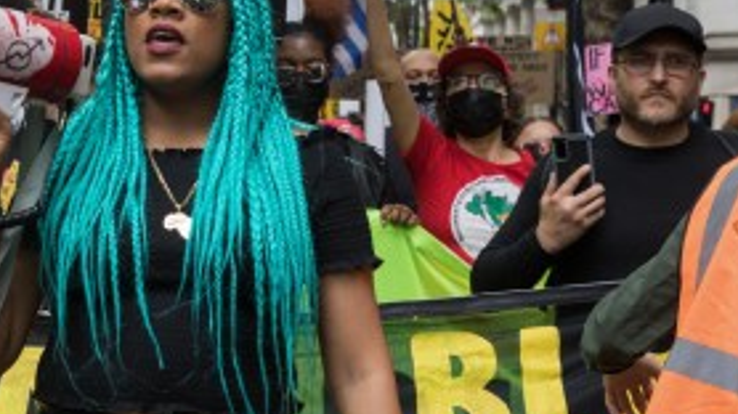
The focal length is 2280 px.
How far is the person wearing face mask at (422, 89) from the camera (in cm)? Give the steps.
Edge pixels: (427, 48), (423, 116)
True size ≈ 29.0 cm
Apparent size = sqrt((427 - 423)^2 + (116 - 48)^2) = 68 px
Distance from the camera = focal length * true size / apparent size = 2280 * 29.0 / 68 = 972.4 cm
